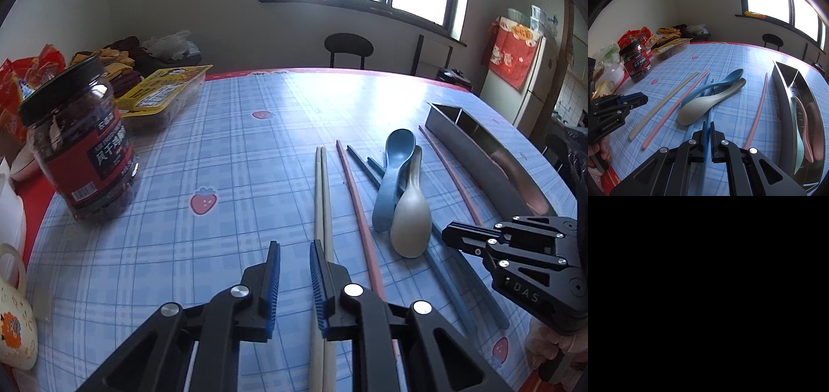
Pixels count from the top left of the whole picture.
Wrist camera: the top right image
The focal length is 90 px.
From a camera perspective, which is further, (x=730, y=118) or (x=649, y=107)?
(x=649, y=107)

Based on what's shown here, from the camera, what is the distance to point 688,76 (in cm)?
22.8

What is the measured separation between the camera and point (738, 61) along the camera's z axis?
0.257 metres

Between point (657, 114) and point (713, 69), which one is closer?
point (657, 114)

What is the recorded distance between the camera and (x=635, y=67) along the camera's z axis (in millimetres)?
220

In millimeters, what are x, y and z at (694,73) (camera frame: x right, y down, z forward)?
(-34, -69, 230)

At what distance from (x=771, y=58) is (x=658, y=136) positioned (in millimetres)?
421

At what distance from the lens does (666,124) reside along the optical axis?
145 mm

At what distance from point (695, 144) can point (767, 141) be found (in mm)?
105

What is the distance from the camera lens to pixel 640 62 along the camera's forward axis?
228mm

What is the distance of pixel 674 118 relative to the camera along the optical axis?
0.495ft

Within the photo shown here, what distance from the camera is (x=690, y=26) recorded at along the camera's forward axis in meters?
0.794

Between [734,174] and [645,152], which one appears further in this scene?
[645,152]

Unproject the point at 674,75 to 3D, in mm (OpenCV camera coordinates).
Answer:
(-93, -67, 238)

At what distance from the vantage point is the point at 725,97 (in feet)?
0.537

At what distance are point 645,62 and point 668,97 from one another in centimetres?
19.2

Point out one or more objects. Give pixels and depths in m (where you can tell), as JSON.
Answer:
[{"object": "beige spoon", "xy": [708, 101], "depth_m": 0.149}, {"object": "pink spoon", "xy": [806, 133]}, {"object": "green spoon", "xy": [798, 135]}, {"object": "blue spoon", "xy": [718, 83], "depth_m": 0.170}, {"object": "pink chopstick", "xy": [676, 105], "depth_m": 0.167}, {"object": "metal tray", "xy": [782, 84], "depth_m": 0.129}]

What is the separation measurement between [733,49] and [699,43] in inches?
7.75
